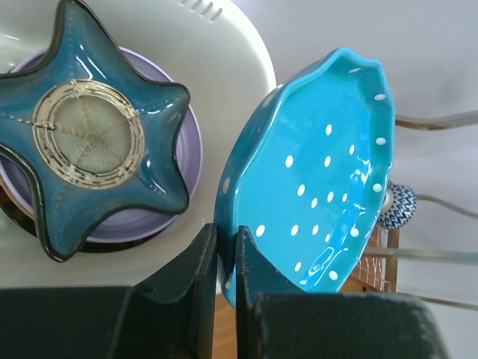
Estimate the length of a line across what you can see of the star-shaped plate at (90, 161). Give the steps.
Actual size: about 16.2 cm
Opposite edges: (55, 25), (128, 207)
Size in pixels = sqrt((128 - 55)^2 + (207 - 25)^2) = 196 px
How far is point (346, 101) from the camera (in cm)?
19.8
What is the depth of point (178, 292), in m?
0.069
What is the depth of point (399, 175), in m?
0.893
